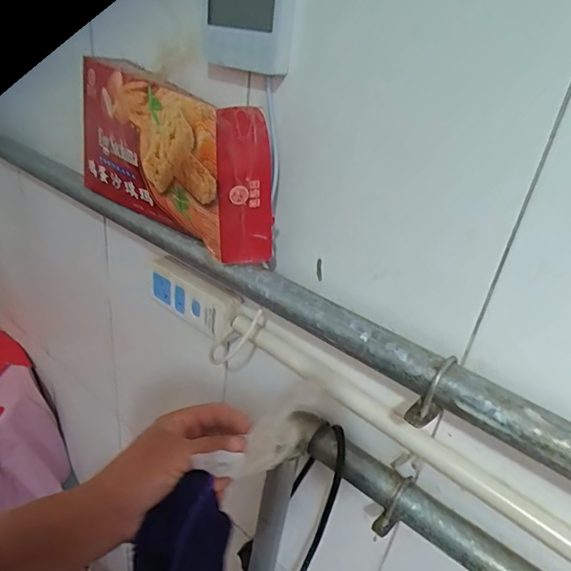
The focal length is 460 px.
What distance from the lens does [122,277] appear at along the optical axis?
828 millimetres

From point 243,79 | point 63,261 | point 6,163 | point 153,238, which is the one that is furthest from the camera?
point 63,261

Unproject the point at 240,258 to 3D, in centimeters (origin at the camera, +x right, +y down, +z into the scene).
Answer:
(-4.1, -2.5, 41.8)

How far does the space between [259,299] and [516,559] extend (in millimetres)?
291

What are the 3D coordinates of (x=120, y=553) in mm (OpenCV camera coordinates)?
(-443, 720, 1230)

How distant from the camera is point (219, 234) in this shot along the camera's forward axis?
0.41 metres

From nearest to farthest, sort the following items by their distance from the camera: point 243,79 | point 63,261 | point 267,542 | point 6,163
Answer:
point 243,79
point 267,542
point 6,163
point 63,261

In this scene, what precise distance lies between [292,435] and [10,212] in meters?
0.75

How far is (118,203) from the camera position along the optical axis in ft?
1.66

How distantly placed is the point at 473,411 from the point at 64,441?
92.8cm

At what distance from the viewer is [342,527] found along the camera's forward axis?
0.55 m

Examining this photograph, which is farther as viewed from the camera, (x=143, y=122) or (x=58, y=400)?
(x=58, y=400)

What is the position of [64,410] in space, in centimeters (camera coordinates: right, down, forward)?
(-46.6, 26.2, 96.6)

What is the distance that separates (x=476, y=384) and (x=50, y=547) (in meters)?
0.30

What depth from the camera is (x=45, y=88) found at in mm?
428

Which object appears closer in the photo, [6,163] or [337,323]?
[337,323]

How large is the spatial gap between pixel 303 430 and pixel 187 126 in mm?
293

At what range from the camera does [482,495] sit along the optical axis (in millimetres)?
379

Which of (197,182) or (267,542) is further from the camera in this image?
(267,542)

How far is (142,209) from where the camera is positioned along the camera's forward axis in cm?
47.3

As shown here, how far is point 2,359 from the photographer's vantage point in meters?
1.00

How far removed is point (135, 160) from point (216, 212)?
116 mm

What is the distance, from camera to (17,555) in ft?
0.98
